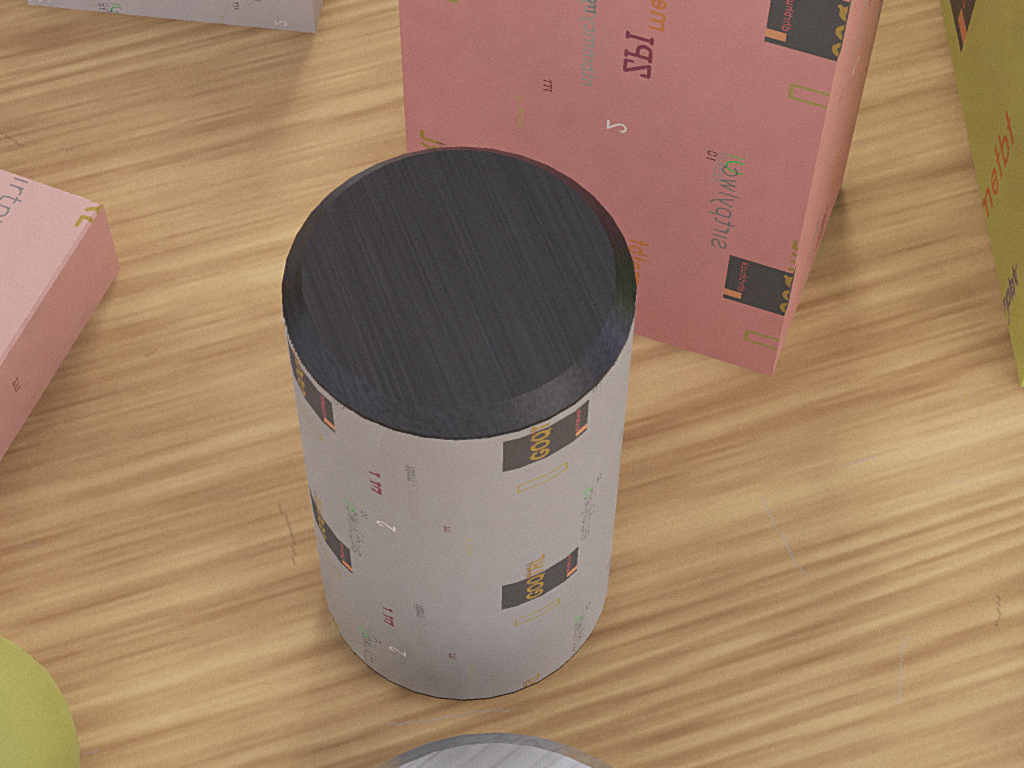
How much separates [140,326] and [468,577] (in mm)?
148

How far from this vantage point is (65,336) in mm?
517

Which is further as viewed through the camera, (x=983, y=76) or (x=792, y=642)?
(x=983, y=76)

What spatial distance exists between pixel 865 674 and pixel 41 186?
0.754 feet

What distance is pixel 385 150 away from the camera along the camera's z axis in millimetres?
558

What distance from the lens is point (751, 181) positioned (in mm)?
461

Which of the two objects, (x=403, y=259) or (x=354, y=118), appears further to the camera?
(x=354, y=118)

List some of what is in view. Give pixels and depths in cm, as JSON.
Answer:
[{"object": "can", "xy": [461, 413], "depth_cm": 37.2}]

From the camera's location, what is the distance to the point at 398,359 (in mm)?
377

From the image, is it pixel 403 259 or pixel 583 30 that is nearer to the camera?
pixel 403 259

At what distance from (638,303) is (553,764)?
5.20 inches

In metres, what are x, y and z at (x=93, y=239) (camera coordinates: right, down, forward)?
(-0.102, -0.035, 0.514)

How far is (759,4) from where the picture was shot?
0.416 m

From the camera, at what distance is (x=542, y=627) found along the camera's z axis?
1.469 ft

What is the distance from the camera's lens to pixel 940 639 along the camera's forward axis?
0.482m

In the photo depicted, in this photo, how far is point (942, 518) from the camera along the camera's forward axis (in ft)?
1.638

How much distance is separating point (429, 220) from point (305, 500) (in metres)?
0.127

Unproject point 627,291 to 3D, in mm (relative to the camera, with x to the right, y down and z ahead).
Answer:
(21, -17, 388)
